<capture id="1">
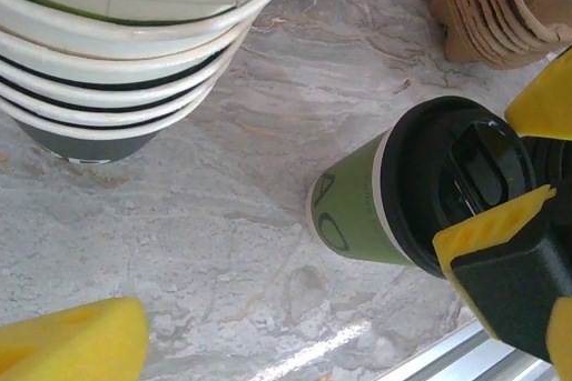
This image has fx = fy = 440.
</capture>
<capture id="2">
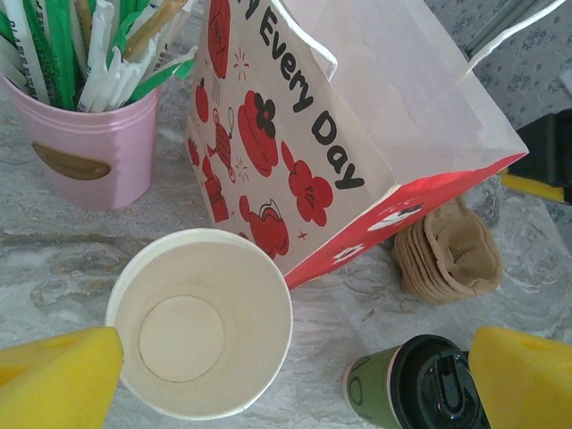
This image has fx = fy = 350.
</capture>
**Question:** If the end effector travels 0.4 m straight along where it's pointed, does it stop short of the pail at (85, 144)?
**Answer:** nope

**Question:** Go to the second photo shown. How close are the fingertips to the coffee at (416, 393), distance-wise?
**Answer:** My estimate: 0.230 m.

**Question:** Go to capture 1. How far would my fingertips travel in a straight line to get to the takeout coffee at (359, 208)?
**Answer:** It measures 0.123 m.

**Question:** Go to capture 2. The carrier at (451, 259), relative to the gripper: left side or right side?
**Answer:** I'd say right.

